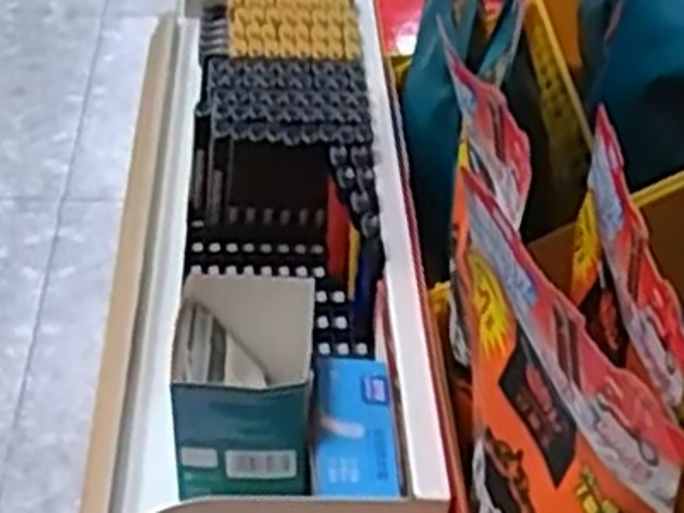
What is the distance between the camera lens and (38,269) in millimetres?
2090

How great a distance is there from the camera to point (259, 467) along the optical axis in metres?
0.570

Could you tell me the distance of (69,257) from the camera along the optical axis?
2.156 m

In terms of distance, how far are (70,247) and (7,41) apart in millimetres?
704

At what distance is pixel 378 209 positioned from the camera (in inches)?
27.85

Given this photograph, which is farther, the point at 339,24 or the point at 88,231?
the point at 88,231

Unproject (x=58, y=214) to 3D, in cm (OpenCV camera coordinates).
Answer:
(-54.8, -8.1, 220.6)

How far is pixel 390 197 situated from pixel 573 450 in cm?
35.1

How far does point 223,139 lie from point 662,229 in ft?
0.910

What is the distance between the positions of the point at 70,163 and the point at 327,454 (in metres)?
1.912

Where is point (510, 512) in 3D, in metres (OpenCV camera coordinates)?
(0.068, 0.104, 0.463)

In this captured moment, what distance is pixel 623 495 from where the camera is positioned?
382 mm

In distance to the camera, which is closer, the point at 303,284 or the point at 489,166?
the point at 489,166

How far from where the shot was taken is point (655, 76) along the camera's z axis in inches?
24.95

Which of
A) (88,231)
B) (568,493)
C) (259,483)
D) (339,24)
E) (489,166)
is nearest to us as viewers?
(568,493)

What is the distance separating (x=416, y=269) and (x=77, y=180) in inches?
69.57

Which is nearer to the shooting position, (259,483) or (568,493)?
(568,493)

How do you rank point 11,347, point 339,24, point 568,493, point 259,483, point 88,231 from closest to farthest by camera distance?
point 568,493, point 259,483, point 339,24, point 11,347, point 88,231

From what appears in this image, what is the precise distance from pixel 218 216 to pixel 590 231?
1.095 feet

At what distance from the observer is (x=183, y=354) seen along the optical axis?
56.4 cm

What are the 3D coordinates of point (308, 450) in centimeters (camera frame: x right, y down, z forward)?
(-1.7, 9.6, 56.6)

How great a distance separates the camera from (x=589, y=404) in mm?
385

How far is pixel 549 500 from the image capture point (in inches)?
17.02
